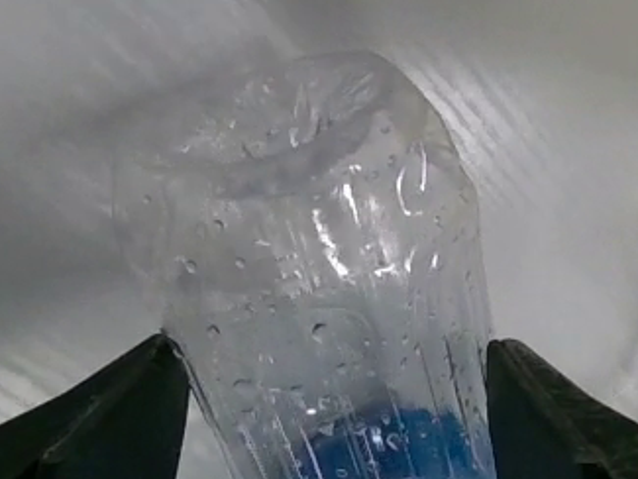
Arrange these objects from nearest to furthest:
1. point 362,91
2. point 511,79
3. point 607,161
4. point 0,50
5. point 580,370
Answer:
1. point 0,50
2. point 362,91
3. point 511,79
4. point 607,161
5. point 580,370

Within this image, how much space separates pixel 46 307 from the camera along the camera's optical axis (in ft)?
0.51

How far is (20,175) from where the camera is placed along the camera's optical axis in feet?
0.48

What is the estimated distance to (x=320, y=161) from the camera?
5.89 inches

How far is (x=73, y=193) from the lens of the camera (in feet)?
0.50

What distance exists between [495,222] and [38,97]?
0.369 feet

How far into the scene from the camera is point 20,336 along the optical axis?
0.16m

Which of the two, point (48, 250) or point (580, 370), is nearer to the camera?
point (48, 250)

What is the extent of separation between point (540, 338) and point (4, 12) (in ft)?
0.52

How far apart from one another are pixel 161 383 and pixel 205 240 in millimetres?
30

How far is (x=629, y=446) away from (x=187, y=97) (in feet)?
0.35

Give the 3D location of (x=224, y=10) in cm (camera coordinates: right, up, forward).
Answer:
(-1.8, 4.5, 15.4)

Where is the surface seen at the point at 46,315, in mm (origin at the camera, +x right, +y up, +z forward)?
(-55, -15, 157)

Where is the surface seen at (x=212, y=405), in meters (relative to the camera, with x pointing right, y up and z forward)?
(-0.021, -0.033, 0.155)

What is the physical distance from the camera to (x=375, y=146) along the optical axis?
15.3 cm

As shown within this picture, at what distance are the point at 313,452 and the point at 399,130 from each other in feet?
0.22

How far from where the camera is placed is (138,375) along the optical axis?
0.12 meters

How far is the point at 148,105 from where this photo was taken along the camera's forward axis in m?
0.15

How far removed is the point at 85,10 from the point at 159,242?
4.5 centimetres

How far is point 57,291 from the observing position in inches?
6.18

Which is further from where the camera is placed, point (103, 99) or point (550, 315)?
point (550, 315)

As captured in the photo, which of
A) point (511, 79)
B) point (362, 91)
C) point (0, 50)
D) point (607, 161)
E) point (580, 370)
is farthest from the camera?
point (580, 370)
